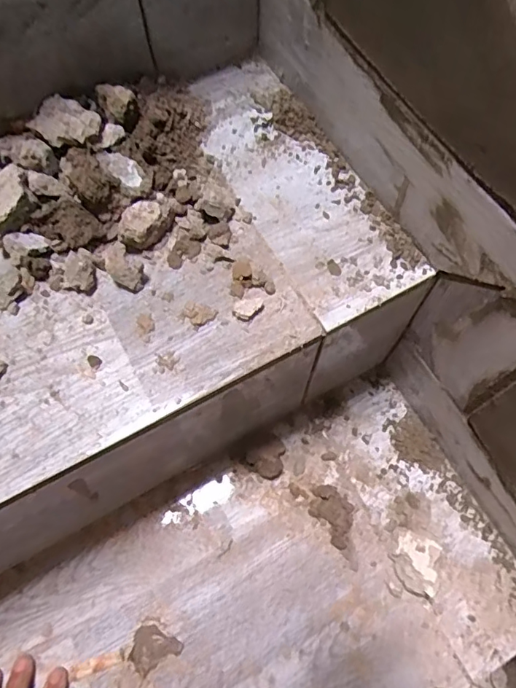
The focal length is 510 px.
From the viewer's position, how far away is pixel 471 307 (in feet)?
1.133

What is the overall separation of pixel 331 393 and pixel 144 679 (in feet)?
0.990

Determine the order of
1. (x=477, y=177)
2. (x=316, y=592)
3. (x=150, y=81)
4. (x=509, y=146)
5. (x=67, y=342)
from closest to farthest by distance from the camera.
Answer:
(x=509, y=146) → (x=477, y=177) → (x=67, y=342) → (x=150, y=81) → (x=316, y=592)

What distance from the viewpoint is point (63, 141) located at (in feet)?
1.237

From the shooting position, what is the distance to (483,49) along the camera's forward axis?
24.4cm

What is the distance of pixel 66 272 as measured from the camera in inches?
13.98

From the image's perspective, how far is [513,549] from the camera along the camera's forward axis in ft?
1.526

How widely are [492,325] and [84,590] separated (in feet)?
1.327

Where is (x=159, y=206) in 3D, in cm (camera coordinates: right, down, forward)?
(-7.0, -9.7, 35.9)

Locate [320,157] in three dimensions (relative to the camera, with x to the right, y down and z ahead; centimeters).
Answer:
(4.9, -14.8, 40.2)

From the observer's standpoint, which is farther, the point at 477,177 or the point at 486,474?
the point at 486,474

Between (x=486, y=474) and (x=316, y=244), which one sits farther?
(x=486, y=474)

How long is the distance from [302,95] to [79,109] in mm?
175

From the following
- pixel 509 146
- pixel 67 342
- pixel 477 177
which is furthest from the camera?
pixel 67 342

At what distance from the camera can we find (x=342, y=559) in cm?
46.4

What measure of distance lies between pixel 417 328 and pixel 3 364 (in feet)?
1.045

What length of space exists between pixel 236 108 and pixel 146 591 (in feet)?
1.393

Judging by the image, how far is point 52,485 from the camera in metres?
0.314

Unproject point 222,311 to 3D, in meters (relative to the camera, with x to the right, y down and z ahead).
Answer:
(-0.024, -0.022, 0.348)

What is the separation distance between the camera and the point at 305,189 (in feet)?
1.278

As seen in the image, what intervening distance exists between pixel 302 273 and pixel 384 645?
32.9 cm

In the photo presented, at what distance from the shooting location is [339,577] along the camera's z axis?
45.9cm
